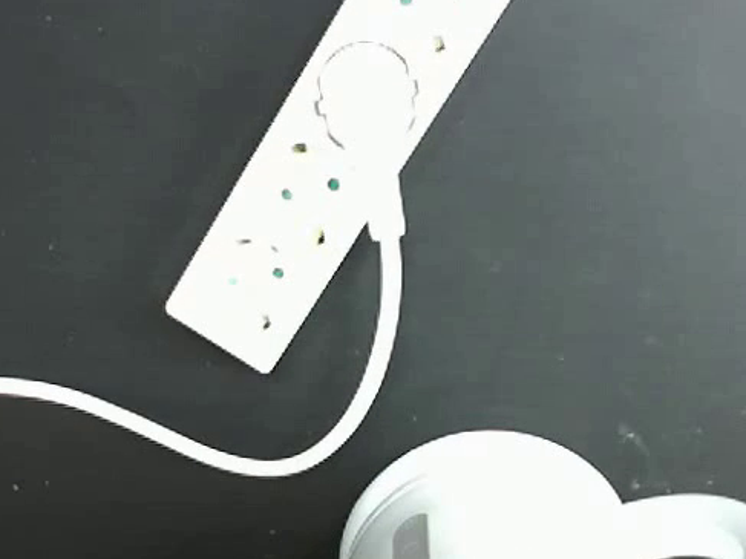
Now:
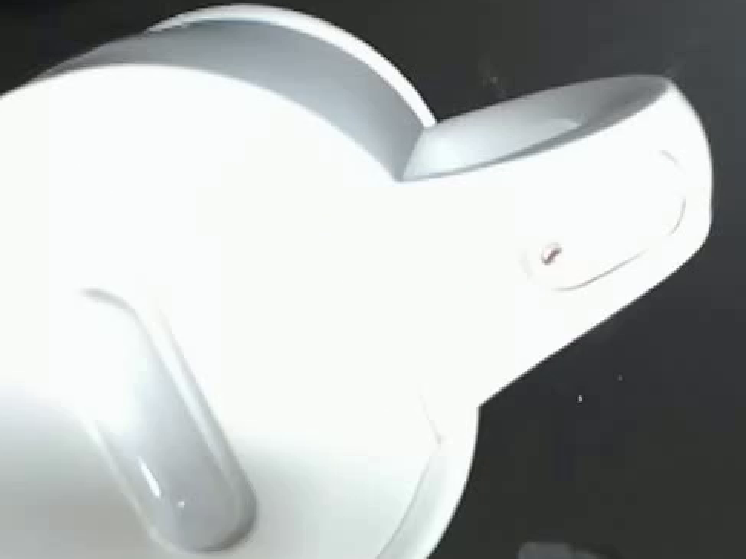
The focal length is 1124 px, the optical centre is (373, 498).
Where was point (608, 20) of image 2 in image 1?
[705, 379]
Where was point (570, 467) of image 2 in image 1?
out of view
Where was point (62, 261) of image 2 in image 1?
out of view
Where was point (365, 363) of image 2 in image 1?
out of view
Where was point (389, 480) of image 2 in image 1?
out of view
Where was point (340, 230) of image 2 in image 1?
out of view
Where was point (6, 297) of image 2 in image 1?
out of view
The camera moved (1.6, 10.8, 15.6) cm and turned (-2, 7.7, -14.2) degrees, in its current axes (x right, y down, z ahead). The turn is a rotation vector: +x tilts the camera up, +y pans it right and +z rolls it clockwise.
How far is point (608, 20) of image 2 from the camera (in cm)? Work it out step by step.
In image 1: (705, 379)
Lens distortion: small
With the camera's turn undone = (705, 379) rotated by (2, -7.7, 14.2) degrees = (571, 408)
Shift in y = 408 - 20 = 388 px
Pixels from centre = 408 - 498 = -90 px
Depth = (focal length * move down - pixels from centre * move ahead) / shift = (1124 * 10.8 - (-90) * 15.6) / 388 = (12139.2 - (-1404)) / 388 = 13543.2 / 388 = 34.9 cm
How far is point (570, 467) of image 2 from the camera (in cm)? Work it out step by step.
In image 1: out of view, so can't triangulate
Depth ~ 41.5 cm
